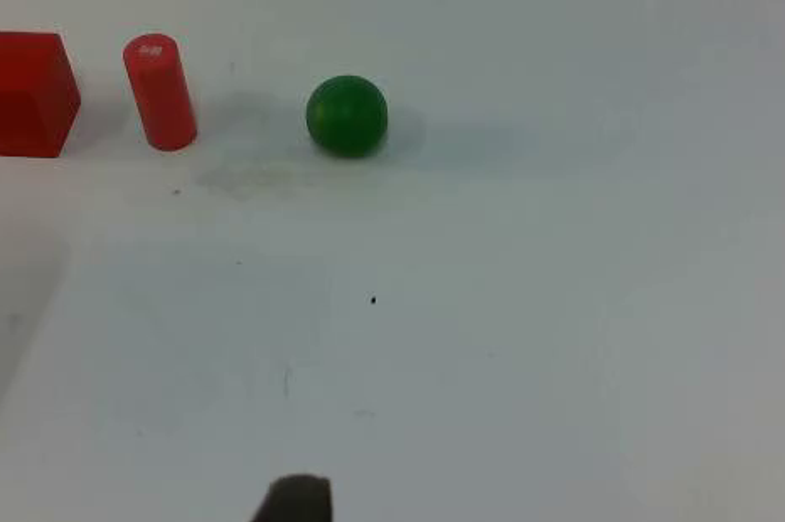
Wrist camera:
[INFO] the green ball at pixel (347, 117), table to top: 3.9 cm
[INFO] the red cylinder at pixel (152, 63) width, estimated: 2.8 cm
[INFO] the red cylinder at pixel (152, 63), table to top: 6.2 cm
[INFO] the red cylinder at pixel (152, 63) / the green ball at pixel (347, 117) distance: 10.4 cm
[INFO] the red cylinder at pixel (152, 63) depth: 53.2 cm
